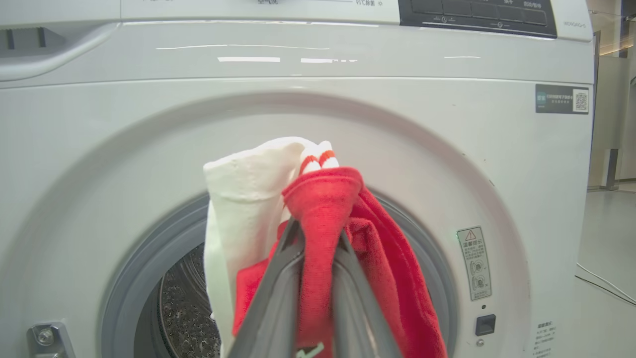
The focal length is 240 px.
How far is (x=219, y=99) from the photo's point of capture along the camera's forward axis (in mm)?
159

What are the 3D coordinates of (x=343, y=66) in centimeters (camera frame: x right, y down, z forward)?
(1.7, -8.6, 16.3)

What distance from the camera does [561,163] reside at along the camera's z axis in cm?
19.6

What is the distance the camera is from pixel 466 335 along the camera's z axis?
23.0 cm

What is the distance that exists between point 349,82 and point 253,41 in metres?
0.068

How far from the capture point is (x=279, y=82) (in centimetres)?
16.1

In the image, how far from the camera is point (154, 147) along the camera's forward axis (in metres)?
0.162

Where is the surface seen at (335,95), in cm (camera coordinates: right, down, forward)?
(1.2, -6.8, 16.7)

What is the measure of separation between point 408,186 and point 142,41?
8.26 inches

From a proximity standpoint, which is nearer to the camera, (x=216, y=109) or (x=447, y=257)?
(x=216, y=109)

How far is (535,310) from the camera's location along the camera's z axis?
0.218m

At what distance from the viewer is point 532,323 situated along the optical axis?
0.721ft

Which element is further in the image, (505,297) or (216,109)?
(505,297)

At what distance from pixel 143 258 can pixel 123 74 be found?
12.7 centimetres

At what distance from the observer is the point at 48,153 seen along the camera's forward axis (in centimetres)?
14.3

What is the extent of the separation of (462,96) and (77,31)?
0.260 meters

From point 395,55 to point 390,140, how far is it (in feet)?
0.192

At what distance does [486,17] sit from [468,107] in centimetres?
6.9

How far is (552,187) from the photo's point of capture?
0.198m

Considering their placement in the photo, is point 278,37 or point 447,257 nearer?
point 278,37

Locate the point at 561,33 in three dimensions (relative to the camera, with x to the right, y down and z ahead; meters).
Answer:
(0.196, -0.129, 0.180)
